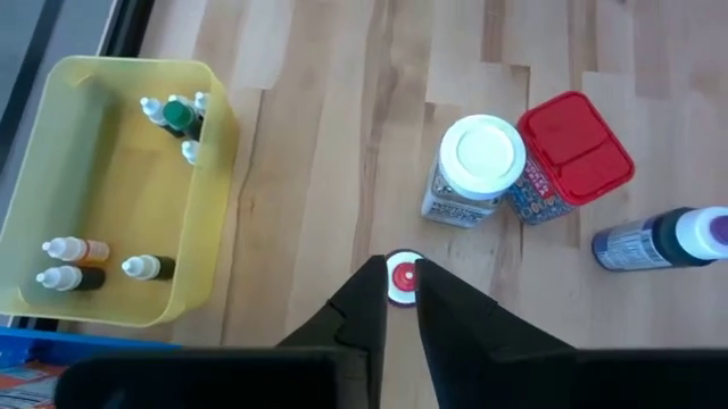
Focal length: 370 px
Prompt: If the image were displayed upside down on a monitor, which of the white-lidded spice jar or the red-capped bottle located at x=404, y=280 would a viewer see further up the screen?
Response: the red-capped bottle

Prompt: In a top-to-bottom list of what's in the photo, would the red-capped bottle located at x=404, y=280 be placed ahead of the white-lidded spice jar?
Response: no

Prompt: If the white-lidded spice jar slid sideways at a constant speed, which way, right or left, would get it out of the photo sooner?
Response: right

